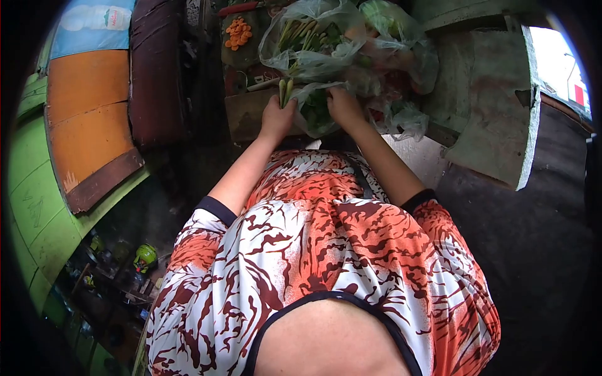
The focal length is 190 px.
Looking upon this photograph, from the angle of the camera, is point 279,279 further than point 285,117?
No

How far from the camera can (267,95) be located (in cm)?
51.6

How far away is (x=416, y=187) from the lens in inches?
13.42

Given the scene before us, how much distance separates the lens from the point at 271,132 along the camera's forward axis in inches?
15.02

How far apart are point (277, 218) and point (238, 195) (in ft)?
0.569

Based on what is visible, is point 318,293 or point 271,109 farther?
point 271,109

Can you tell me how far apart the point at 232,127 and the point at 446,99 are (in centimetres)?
65.1

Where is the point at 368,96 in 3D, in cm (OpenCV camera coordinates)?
(18.5, -25.5, 50.7)

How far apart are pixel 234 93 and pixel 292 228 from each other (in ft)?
1.644

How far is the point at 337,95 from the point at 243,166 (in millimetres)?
267

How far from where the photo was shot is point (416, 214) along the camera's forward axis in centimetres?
32.2

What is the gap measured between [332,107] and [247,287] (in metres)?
0.405

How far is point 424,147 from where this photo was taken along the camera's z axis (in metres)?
1.279

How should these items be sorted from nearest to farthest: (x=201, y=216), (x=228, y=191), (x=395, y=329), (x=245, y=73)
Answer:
(x=395, y=329) → (x=201, y=216) → (x=228, y=191) → (x=245, y=73)

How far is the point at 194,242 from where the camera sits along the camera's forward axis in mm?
258

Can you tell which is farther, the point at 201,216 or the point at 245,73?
the point at 245,73

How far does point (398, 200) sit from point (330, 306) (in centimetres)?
26.0

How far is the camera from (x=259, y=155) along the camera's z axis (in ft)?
1.225

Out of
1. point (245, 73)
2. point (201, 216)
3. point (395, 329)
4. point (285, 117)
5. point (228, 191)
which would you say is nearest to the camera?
point (395, 329)

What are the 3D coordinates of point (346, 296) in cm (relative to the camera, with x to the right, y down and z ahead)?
(3.8, 10.4, 15.4)

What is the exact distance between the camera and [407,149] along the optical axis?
1.324 metres

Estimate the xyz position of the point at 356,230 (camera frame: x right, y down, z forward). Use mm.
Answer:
(54, 49, 197)

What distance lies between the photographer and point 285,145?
1.163 metres
